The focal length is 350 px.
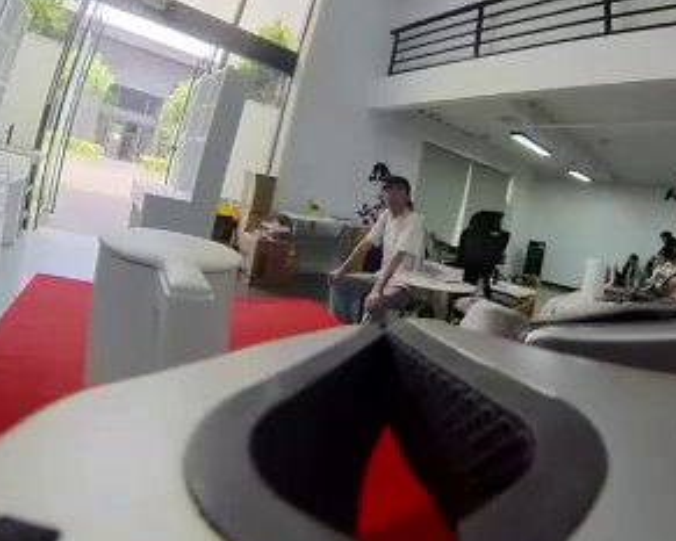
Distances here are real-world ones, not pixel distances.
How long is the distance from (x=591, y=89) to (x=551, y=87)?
32.7 centimetres

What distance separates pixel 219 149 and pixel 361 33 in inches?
104.10

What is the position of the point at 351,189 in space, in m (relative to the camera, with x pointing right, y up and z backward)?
(0.170, 1.003, -4.303)

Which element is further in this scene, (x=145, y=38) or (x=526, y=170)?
(x=526, y=170)

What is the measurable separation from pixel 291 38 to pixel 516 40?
256.6 centimetres

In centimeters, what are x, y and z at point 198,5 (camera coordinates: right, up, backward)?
(-156.8, 265.5, -284.7)

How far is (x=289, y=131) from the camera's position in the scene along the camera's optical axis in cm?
363.1

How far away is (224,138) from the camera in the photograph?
250.7cm

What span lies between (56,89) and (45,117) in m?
0.29

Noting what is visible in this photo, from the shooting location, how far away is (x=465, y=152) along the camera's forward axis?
5337 mm

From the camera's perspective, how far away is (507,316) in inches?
45.20

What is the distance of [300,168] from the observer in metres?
3.84

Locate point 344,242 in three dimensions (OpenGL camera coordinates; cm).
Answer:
(8.0, 31.9, -414.6)

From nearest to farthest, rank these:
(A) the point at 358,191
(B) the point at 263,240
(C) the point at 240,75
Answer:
(C) the point at 240,75 < (B) the point at 263,240 < (A) the point at 358,191

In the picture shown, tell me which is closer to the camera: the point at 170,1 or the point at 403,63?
the point at 170,1

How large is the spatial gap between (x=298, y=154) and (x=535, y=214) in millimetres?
5096

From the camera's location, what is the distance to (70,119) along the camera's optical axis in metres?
2.80

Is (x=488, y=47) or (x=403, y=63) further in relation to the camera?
(x=403, y=63)

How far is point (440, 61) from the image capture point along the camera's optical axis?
3438 millimetres

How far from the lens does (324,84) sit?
12.030 feet

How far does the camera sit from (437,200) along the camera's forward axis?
5415 mm

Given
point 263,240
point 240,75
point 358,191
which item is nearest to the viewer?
point 240,75

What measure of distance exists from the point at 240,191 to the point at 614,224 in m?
6.13
